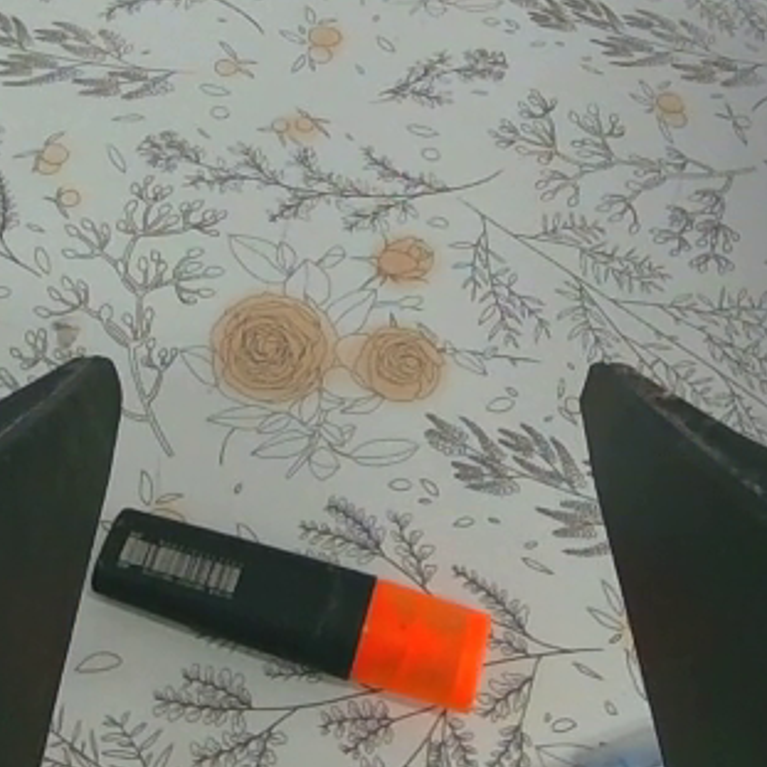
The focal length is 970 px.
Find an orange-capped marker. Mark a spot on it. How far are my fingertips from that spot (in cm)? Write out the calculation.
Where the fingertips would meet: pixel (349, 385), depth ≈ 14.9 cm
Orange-capped marker: pixel (292, 595), depth ≈ 25.3 cm
Forward = object depth - fingertip depth = 25.3 - 14.9 = 10.4 cm
Right of the fingertips ≈ -1.6 cm
Down from the fingertips ≈ 6.8 cm
Distance = √(forward² + right² + down²) = √(10.4² + (-1.6)² + 6.8²) = 12.5 cm
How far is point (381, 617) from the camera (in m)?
0.25
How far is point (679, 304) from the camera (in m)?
0.33
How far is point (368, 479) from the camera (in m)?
0.29
